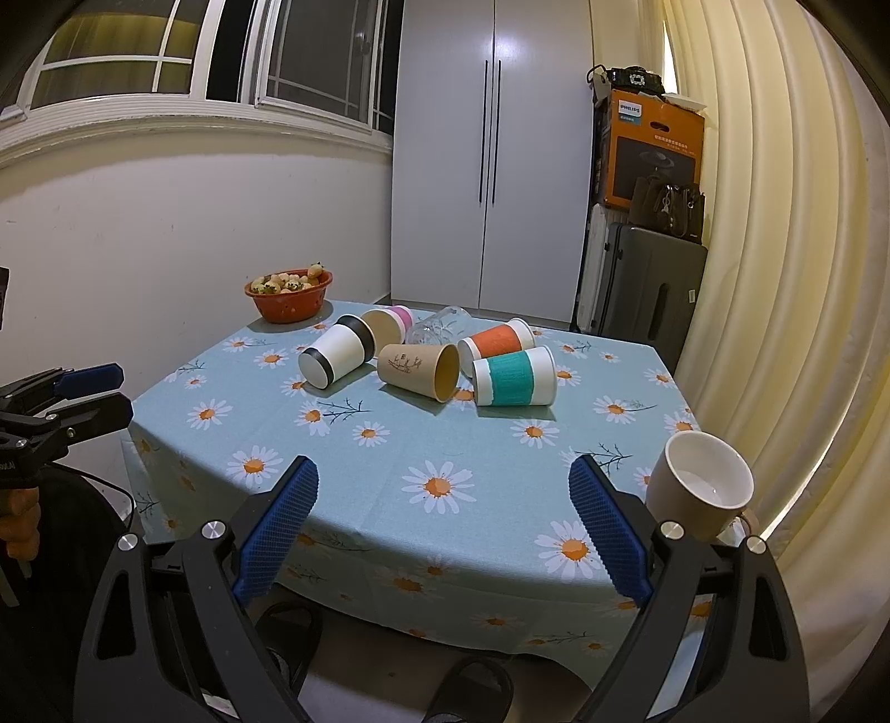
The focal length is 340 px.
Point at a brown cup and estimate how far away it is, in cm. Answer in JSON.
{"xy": [419, 371], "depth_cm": 39.3}
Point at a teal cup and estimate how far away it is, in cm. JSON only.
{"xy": [515, 376], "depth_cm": 38.3}
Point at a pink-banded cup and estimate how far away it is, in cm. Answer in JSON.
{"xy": [387, 324], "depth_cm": 48.8}
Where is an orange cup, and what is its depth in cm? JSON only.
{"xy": [497, 341], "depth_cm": 45.1}
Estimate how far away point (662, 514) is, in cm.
22.6
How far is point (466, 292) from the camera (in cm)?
182.9
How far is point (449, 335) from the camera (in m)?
0.469
